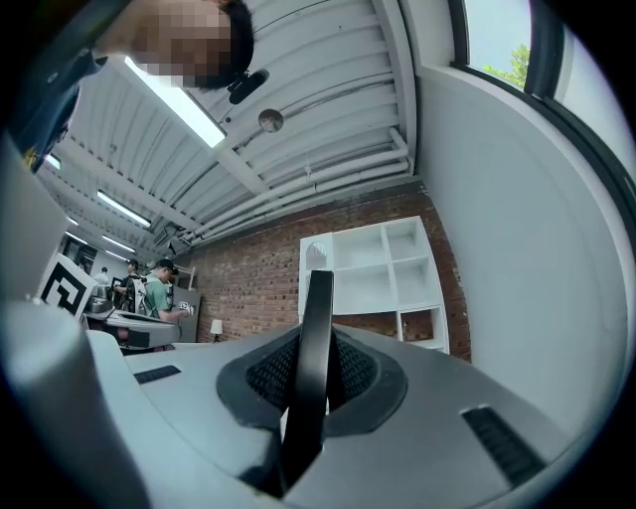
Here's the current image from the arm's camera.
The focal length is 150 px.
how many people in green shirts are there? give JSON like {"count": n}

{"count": 1}

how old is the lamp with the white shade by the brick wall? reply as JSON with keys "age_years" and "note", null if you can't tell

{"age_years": null, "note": "can't tell the lamp's age from a photo"}

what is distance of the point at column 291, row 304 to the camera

About 1.52 m.

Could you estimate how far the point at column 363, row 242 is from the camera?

About 1.35 m.

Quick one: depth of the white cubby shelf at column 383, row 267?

About 1.07 m.

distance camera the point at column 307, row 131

About 1.32 m.

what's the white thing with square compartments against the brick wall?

It's a cubby shelf.

